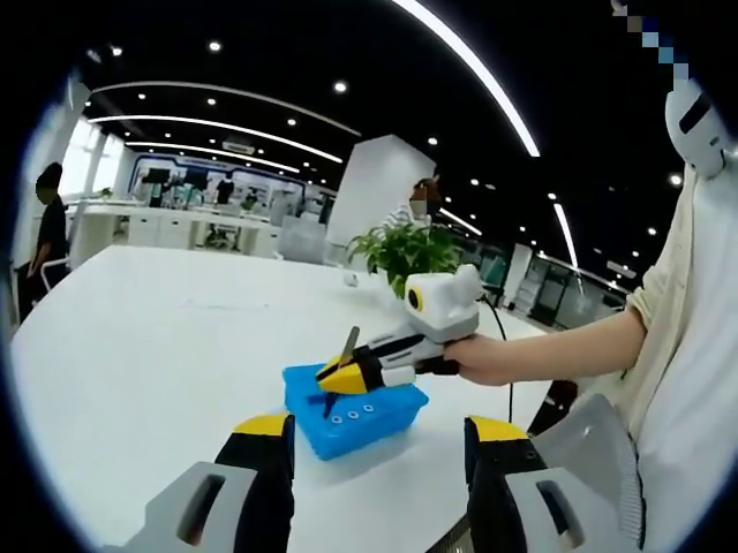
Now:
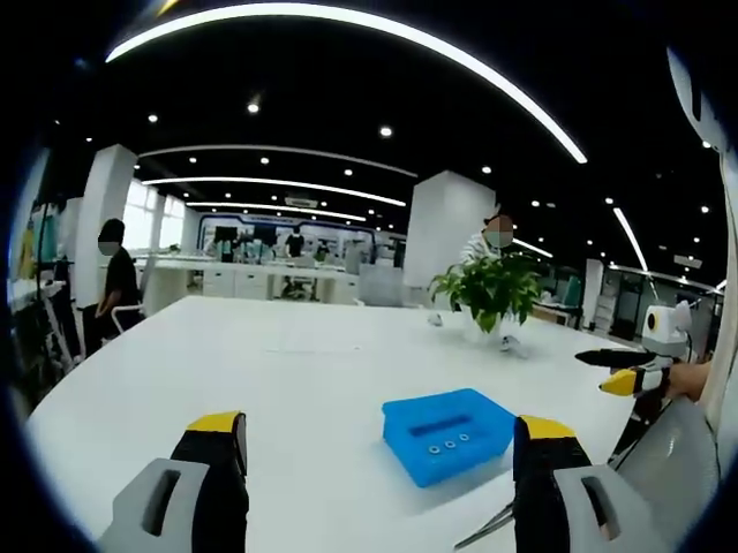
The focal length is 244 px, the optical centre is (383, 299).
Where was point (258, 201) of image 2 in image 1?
[196, 143]
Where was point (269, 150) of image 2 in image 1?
[218, 91]
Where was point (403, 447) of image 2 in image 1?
[303, 416]
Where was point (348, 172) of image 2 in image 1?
[292, 122]
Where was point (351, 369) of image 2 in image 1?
[259, 327]
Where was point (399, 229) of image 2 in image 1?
[331, 185]
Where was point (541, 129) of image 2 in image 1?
[500, 116]
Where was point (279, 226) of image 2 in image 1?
[212, 170]
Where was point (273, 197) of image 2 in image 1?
[212, 140]
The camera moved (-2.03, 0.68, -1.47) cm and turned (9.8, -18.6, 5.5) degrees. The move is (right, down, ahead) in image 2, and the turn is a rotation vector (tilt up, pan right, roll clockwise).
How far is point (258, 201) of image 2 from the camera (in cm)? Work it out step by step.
Same point in image 1: (196, 143)
Lens distortion: too large to triangulate
Depth by eye ≈ 495.7 cm
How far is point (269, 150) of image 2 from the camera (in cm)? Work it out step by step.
Same point in image 1: (218, 91)
Lens distortion: too large to triangulate
Depth by eye ≈ 299.6 cm
